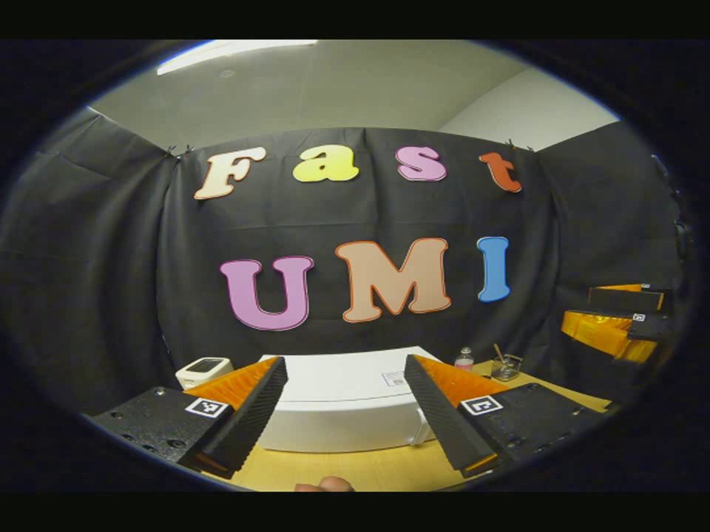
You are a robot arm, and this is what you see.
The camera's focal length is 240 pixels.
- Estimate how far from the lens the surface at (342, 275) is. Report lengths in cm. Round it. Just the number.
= 63
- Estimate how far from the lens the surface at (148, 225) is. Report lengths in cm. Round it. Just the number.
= 55
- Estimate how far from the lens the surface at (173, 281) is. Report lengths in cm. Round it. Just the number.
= 58
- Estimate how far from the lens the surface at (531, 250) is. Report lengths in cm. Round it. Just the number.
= 64
